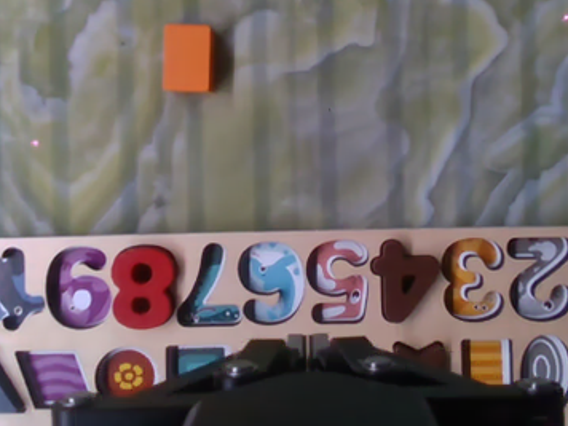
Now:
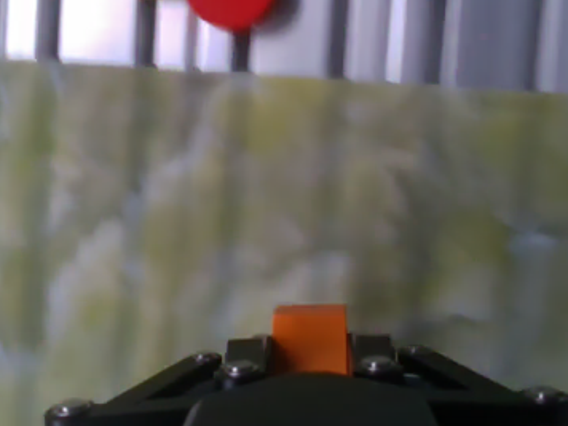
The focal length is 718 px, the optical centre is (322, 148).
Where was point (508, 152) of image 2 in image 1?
out of view
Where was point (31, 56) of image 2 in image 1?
out of view
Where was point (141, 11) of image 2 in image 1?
out of view
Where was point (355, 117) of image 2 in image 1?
out of view
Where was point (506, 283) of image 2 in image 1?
[383, 19]
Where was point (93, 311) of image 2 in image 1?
[99, 63]
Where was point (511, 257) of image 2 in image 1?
[385, 1]
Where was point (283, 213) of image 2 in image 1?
out of view
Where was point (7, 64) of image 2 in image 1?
out of view
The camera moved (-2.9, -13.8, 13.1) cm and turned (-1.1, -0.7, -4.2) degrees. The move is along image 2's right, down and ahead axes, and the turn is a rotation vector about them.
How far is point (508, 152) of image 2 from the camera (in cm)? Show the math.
In image 1: out of view, so can't triangulate
Depth by eye ≈ 29.5 cm
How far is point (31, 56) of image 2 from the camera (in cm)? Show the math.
In image 1: out of view, so can't triangulate
Depth by eye ≈ 30.0 cm
